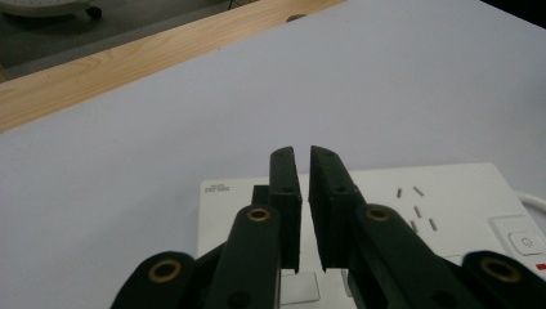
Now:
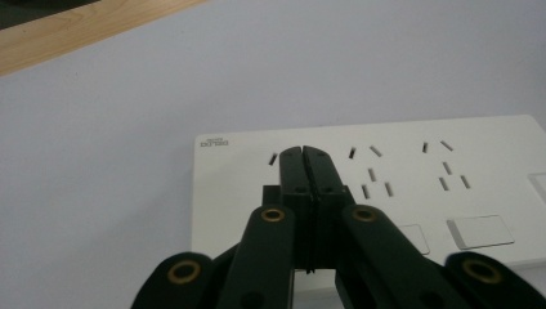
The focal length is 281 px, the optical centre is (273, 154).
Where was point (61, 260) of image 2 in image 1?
[82, 291]
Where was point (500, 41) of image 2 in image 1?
[473, 89]
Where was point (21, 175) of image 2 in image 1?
[48, 213]
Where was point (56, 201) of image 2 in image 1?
[78, 237]
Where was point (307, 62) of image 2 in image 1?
[300, 108]
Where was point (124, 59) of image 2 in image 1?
[138, 105]
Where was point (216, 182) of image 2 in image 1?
[219, 224]
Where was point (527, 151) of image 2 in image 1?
[488, 196]
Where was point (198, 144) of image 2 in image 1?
[203, 189]
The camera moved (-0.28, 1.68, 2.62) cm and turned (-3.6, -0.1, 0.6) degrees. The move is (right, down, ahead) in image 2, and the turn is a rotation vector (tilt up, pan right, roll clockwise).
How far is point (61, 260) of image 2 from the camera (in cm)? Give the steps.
Same point in image 1: (82, 291)
Lens distortion: small
Corrected for the turn = (82, 291) rotated by (3.6, 0.1, -0.6) degrees = (89, 272)
Disparity in x = 89 − 61 = 28 px
Pixels from centre = 89 − 273 = -184 px
Depth = (focal length × move right − pixels from centre × move ahead) ÷ disparity = (281 × (-0.28) − (-184) × 2.62) ÷ 28 = (-78.68 − (-482.08)) ÷ 28 = 403.4 ÷ 28 = 14.4 cm
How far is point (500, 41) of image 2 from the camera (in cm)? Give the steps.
Same point in image 1: (473, 89)
Lens distortion: small
Corrected for the turn = (473, 89) rotated by (3.6, 0.1, -0.6) degrees = (476, 68)
Disparity in y = 68 − 41 = 27 px
Pixels from centre = 68 − 154 = -86 px
Depth = (focal length × move down − pixels from centre × move ahead) ÷ disparity = (281 × 1.68 − (-86) × 2.62) ÷ 27 = (472.08 − (-225.32)) ÷ 27 = 697.4 ÷ 27 = 25.8 cm
